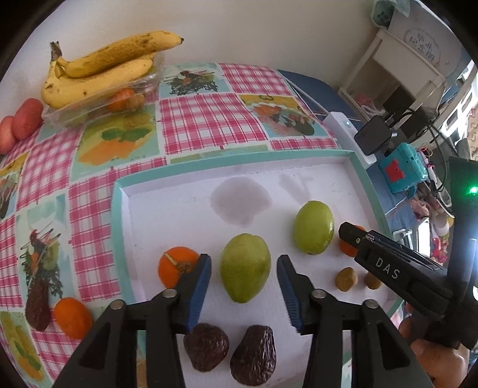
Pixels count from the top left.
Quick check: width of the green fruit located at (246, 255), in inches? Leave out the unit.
1.4
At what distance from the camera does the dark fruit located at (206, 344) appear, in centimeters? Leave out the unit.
10.1
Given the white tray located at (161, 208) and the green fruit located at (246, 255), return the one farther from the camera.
white tray
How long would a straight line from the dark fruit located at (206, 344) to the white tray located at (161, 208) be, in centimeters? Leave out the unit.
11.8
